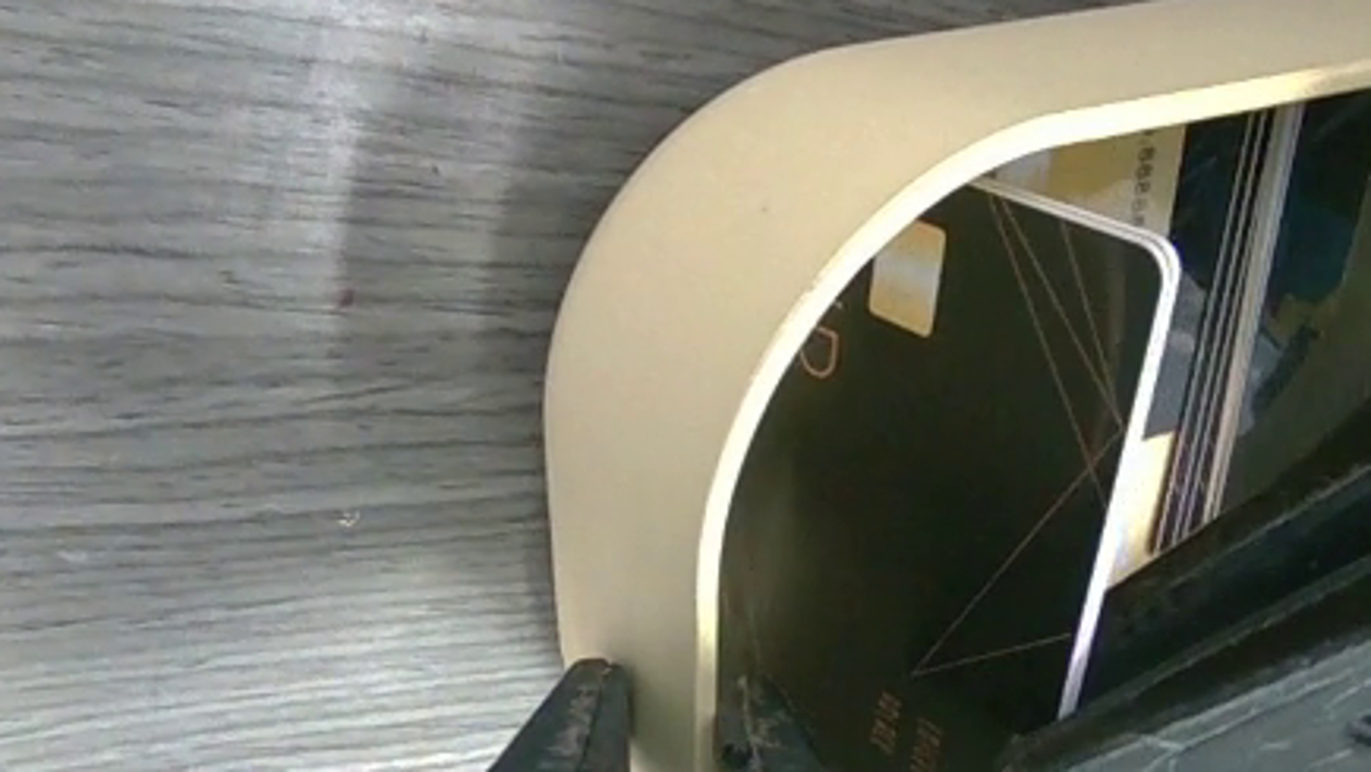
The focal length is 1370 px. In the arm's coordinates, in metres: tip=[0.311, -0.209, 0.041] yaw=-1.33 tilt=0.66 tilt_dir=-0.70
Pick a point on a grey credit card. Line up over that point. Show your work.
Grey credit card: pixel (925, 534)
Going straight down, the gripper lands at: (551, 584)
Error right in the image ≈ 0.029 m
Error up in the image ≈ 0.016 m
Image right, in the arm's axes = (cos(yaw), sin(yaw)) = (cos(-1.33), sin(-1.33)) = (0.238, -0.971)
Image up, in the arm's axes = (-sin(yaw), cos(yaw)) = (0.971, 0.238)
Move = error right × image right + error up × image up = 0.029 × (0.238, -0.971) + 0.016 × (0.971, 0.238) = (0.022, -0.024) m
Target = tip + move = (0.311, -0.209) + (0.022, -0.024) = (0.333, -0.233) m
Distance to move = √(0.022² + (-0.024)²) = 0.033 m
Lined up before moving (within 0.02 m)? 0.033 ≥ 0.02, so no
